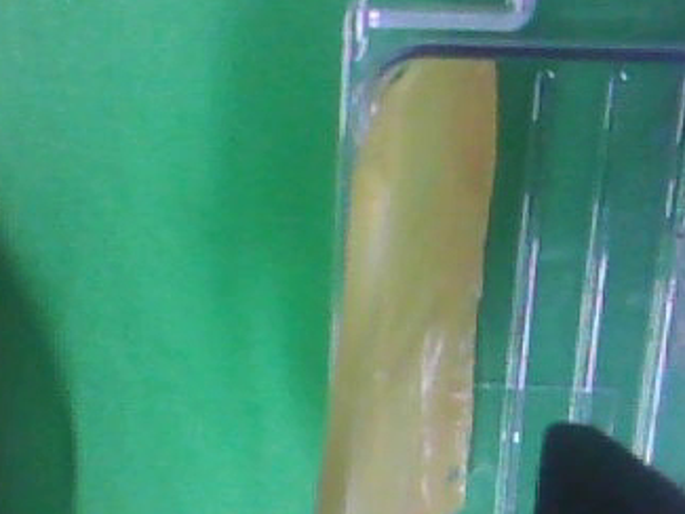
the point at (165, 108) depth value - 18.5cm
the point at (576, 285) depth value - 18.8cm
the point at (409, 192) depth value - 13.7cm
